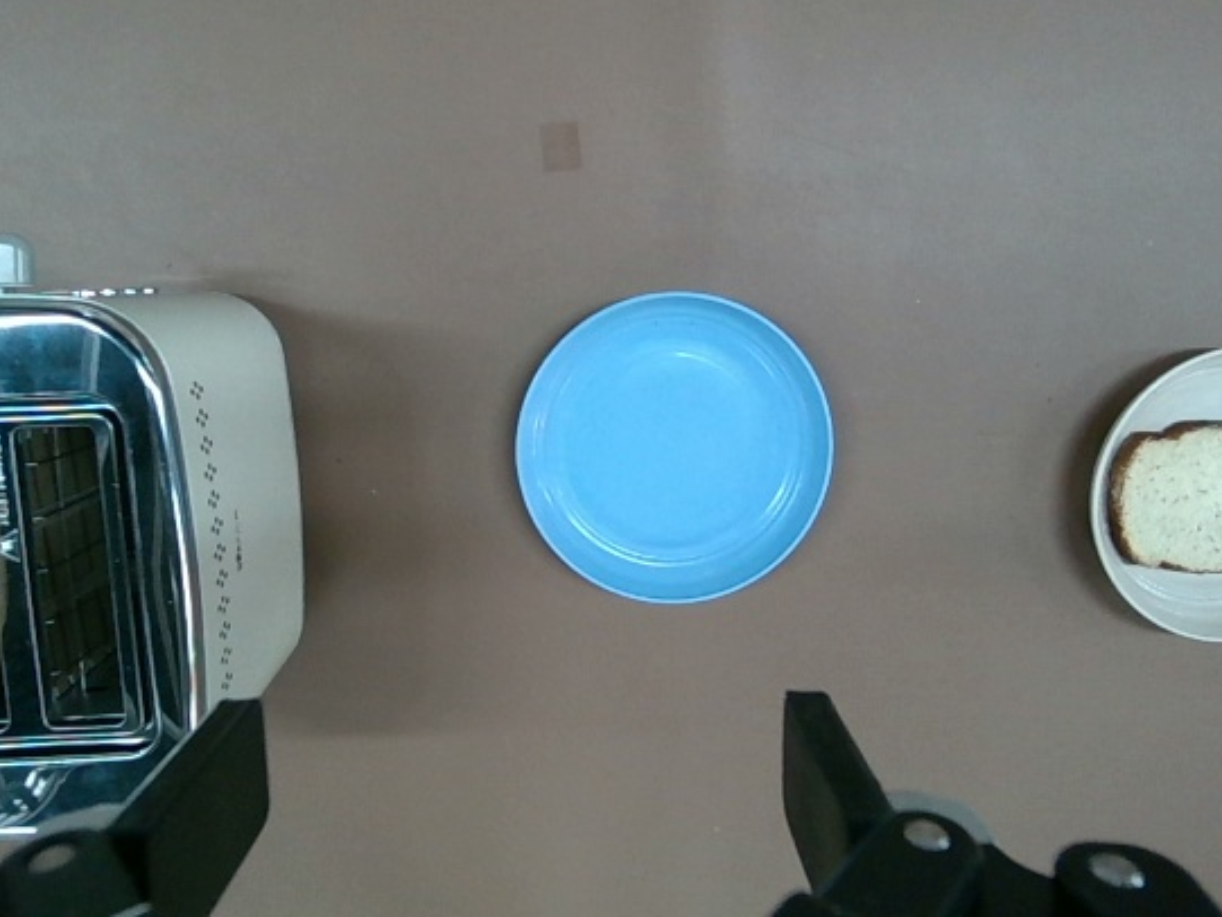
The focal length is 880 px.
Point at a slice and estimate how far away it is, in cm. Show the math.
Pixel: (1202, 493)
Opposite edges: (1205, 423), (1205, 572)
Apparent span = 572 − 423 = 149 px
Real span ≈ 9.9 cm
Depth = focal length × real span ÷ apparent span = 880 × 9.9 ÷ 149 = 58.5 cm
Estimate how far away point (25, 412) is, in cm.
37.1
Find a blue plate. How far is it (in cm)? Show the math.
Pixel: (676, 430)
Opposite edges: (518, 448), (832, 448)
Apparent span = 832 − 518 = 314 px
Real span ≈ 19.7 cm
Depth = focal length × real span ÷ apparent span = 880 × 19.7 ÷ 314 = 55.2 cm
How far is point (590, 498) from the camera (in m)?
0.561
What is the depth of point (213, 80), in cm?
52.8
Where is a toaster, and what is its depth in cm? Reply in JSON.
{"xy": [123, 414], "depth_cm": 37.4}
